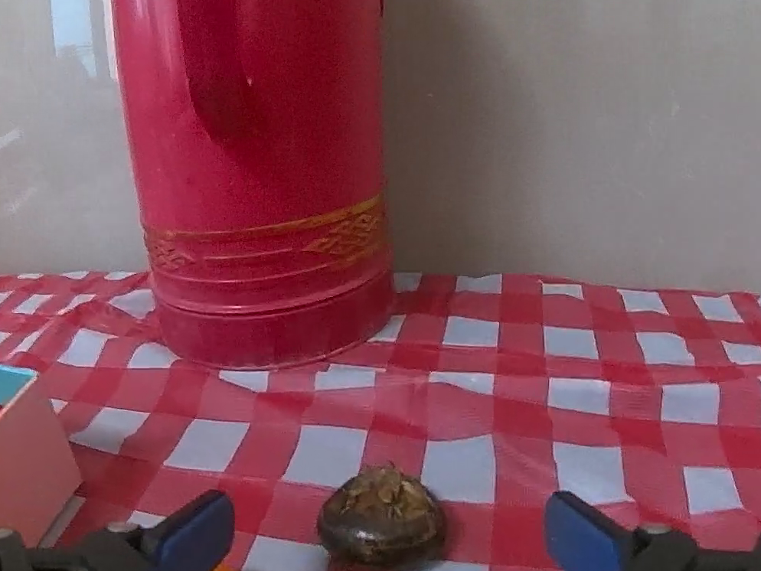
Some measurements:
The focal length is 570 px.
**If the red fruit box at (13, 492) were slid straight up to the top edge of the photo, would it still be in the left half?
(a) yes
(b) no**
(a) yes

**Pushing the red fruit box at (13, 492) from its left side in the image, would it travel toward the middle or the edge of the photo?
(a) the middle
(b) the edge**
(a) the middle

